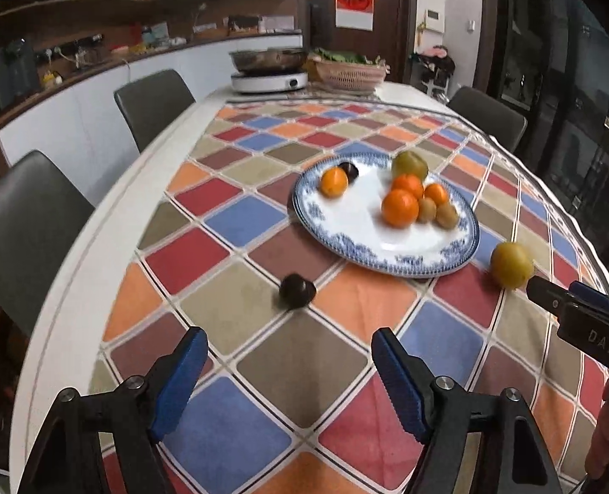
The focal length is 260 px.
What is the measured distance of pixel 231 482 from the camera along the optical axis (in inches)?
4.10

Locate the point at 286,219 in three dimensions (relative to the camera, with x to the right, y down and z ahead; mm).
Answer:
(-19, -29, 271)

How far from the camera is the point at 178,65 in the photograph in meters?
1.336

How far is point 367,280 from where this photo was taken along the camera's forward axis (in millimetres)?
217

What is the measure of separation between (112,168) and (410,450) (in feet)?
4.171

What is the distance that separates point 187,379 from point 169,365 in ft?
0.034

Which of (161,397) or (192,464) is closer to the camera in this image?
(161,397)

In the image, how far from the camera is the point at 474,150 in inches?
18.33

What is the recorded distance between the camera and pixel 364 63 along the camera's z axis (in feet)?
2.367

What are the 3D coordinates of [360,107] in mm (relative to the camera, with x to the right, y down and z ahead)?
(149, -366, 601)

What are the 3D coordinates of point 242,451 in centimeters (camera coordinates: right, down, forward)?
(-3.6, 12.5, 12.0)

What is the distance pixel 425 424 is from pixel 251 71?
0.865 meters

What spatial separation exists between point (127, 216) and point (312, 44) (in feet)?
7.529

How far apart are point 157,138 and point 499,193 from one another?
67.2 centimetres

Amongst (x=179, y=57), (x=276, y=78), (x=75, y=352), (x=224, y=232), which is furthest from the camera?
(x=179, y=57)

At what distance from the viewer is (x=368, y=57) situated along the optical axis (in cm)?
185.5

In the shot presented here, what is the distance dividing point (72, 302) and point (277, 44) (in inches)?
76.58

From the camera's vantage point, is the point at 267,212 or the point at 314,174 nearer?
the point at 267,212

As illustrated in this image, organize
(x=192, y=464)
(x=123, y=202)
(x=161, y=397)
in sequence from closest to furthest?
(x=161, y=397) < (x=192, y=464) < (x=123, y=202)

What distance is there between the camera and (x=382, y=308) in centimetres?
19.8

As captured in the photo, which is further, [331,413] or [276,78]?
[276,78]

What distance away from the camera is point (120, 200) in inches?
12.09

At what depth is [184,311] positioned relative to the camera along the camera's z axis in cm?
19.1
